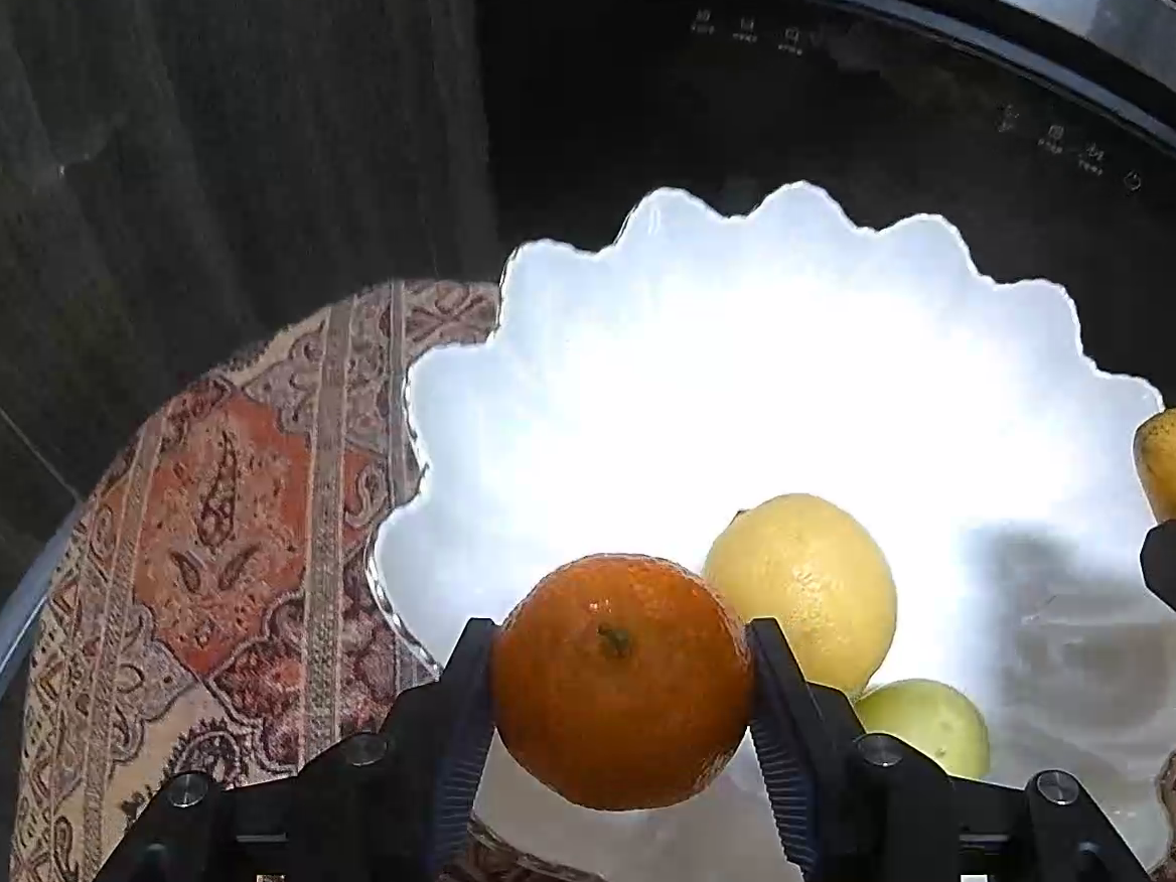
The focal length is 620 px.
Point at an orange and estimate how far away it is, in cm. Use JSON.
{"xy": [619, 671], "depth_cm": 8.8}
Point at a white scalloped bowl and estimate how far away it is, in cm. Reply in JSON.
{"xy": [709, 366], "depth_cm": 24.3}
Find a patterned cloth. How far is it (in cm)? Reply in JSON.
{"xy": [216, 634], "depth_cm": 19.4}
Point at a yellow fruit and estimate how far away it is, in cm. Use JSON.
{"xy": [798, 562], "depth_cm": 15.7}
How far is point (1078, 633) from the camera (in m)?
0.179
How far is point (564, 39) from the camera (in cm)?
34.8
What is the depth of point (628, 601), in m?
0.096
